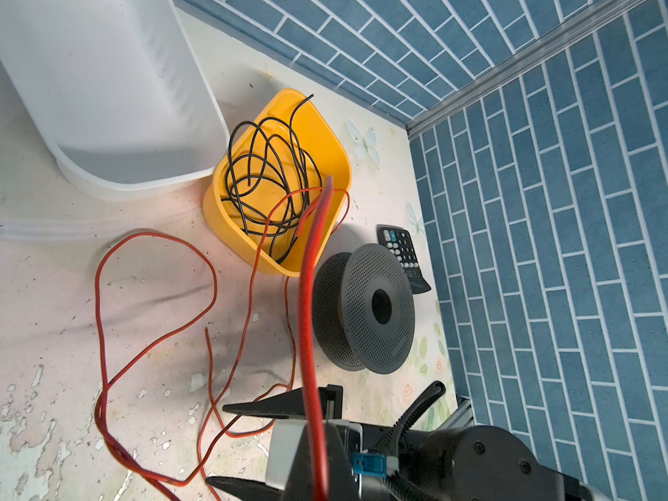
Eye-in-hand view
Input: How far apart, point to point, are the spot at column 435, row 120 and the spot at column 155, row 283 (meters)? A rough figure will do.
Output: ~0.80 m
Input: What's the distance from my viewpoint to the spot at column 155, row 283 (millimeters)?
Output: ~297 mm
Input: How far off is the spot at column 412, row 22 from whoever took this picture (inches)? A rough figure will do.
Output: ~22 in
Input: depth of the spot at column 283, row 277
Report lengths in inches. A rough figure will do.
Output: ~17 in
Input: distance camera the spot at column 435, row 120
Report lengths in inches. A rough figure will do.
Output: ~32 in
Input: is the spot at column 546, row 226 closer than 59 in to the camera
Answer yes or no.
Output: yes
